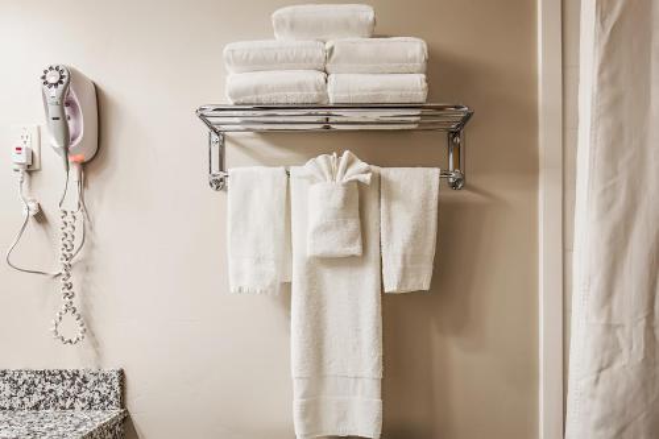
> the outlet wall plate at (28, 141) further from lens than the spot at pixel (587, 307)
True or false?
true
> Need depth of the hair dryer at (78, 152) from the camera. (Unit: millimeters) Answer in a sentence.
From the viewpoint of this photo, the hair dryer at (78, 152) is 1375 mm away.
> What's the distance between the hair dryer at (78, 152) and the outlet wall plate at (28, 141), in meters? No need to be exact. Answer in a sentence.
The straight-line distance between the hair dryer at (78, 152) and the outlet wall plate at (28, 141) is 0.16 m.
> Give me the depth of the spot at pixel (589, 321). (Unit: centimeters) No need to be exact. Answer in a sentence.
The camera is separated from the spot at pixel (589, 321) by 113 cm.
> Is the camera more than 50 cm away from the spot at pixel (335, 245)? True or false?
true
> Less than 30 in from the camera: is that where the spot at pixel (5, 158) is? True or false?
false
